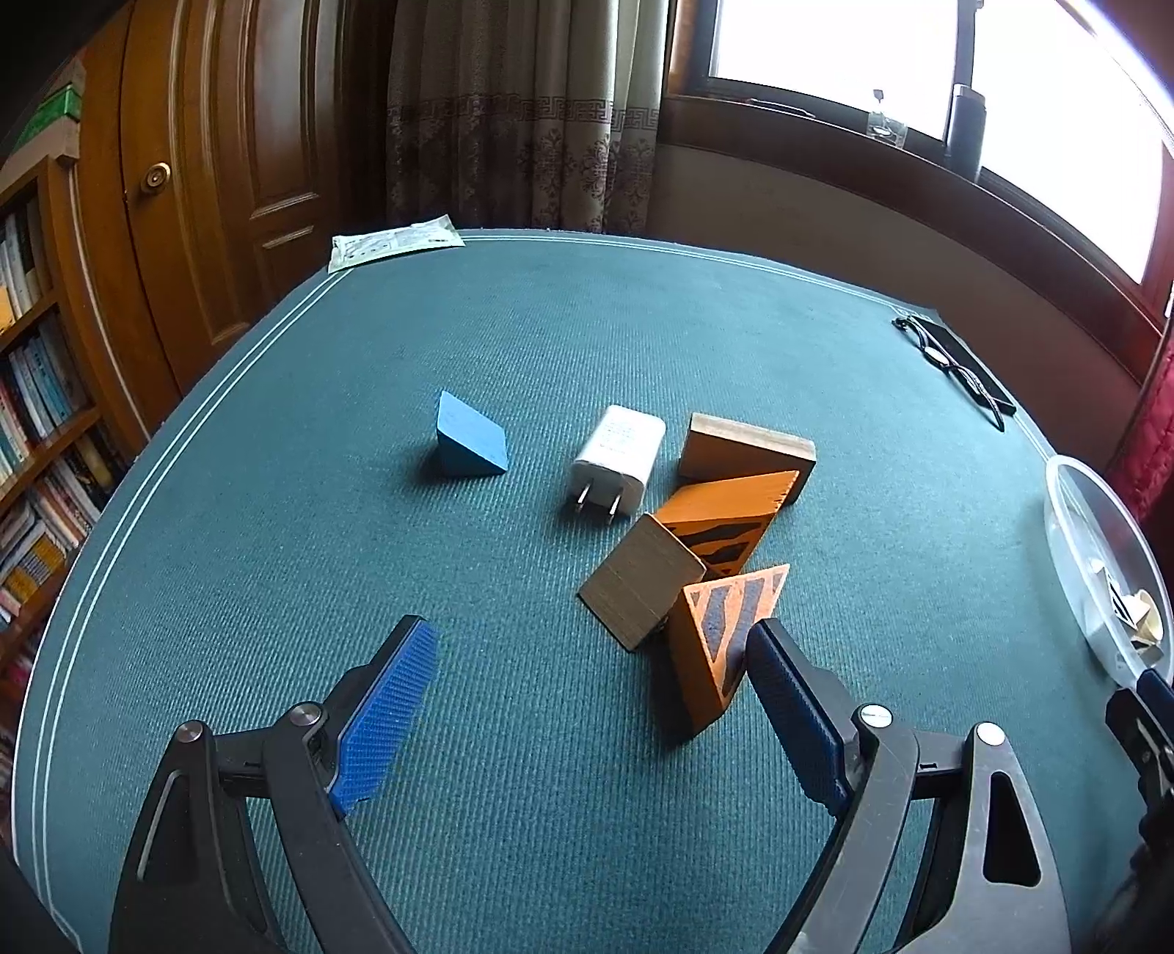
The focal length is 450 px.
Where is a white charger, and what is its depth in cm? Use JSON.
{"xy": [621, 459], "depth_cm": 17.7}
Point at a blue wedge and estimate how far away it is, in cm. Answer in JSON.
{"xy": [469, 441], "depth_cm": 18.6}
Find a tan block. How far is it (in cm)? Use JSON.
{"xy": [642, 580], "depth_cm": 14.7}
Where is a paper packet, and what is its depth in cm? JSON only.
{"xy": [392, 241], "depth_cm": 39.7}
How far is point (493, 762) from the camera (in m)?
0.117
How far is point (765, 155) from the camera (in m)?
0.580
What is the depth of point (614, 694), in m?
0.136
